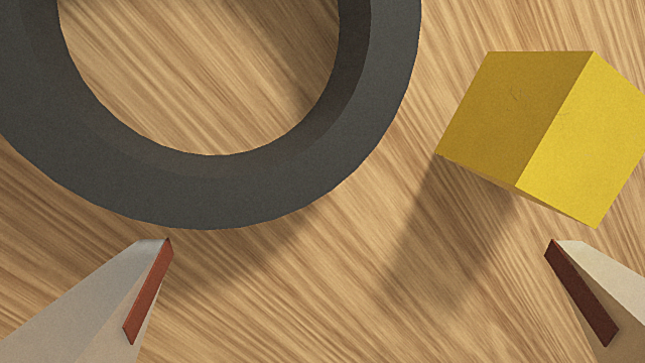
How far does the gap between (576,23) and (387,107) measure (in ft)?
0.317

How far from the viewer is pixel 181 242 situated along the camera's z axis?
0.125m

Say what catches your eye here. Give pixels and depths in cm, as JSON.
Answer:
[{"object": "cube", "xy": [550, 129], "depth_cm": 10.4}]

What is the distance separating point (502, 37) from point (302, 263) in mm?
110

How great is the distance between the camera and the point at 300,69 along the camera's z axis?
11.9 centimetres

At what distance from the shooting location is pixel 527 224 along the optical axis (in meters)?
0.170

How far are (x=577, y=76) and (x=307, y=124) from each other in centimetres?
7.5

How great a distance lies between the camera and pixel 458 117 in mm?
138

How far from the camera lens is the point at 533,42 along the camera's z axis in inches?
5.59

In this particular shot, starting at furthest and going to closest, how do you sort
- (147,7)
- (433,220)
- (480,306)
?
(480,306) > (433,220) > (147,7)

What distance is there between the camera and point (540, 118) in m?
0.108

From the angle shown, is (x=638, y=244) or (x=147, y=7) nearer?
(x=147, y=7)

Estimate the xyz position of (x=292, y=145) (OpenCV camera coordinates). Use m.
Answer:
(-0.009, -0.010, 0.111)

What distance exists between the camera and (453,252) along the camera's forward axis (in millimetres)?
162

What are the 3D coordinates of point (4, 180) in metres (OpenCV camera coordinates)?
(-0.087, 0.000, 0.105)

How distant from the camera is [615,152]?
0.115 metres

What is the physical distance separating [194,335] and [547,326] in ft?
0.574
